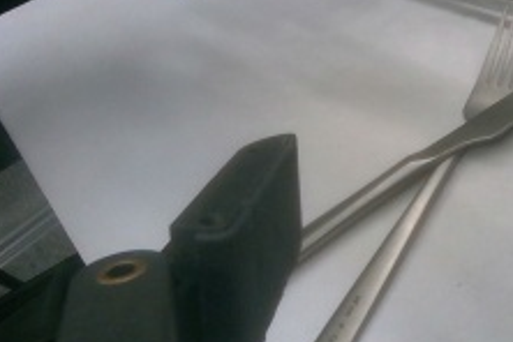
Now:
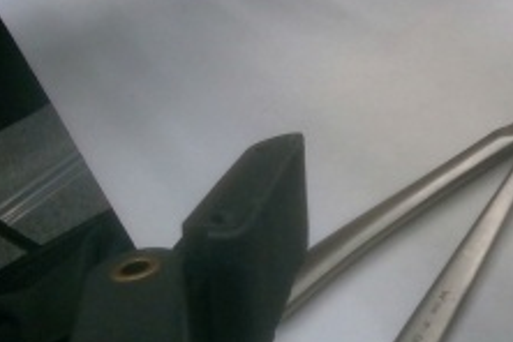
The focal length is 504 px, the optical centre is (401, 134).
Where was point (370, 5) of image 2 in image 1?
[311, 51]
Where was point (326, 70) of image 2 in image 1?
[269, 110]
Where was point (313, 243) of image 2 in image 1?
hidden
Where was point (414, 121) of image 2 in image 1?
[343, 152]
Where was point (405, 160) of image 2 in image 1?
[333, 186]
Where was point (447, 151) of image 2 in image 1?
[369, 176]
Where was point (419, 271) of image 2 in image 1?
[339, 281]
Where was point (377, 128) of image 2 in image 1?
[311, 159]
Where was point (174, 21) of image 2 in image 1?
[135, 72]
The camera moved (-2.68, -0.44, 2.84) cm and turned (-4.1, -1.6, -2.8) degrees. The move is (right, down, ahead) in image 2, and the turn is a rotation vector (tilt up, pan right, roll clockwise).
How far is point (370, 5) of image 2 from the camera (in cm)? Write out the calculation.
Same point in image 1: (311, 51)
Lens distortion: small
With the camera's turn undone = (311, 51) rotated by (4.1, 1.6, 2.8) degrees = (329, 10)
Parallax in x = 329 − 370 = -41 px
Pixels from centre = 329 − 401 = -72 px
Depth = (focal length × move right − pixels from centre × move ahead) ÷ parallax = (504 × (-2.68) − (-72) × 2.84) ÷ (-41) = (-1350.72 − (-204.48)) ÷ (-41) = -1146.24 ÷ (-41) = 28.0 cm
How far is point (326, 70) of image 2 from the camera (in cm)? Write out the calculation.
Same point in image 1: (269, 110)
Lens distortion: small
With the camera's turn undone = (269, 110) rotated by (4.1, 1.6, 2.8) degrees = (285, 68)
Parallax in x = 285 − 326 = -41 px
Pixels from centre = 285 − 401 = -116 px
Depth = (focal length × move right − pixels from centre × move ahead) ÷ parallax = (504 × (-2.68) − (-116) × 2.84) ÷ (-41) = (-1350.72 − (-329.44)) ÷ (-41) = -1021.28 ÷ (-41) = 24.9 cm
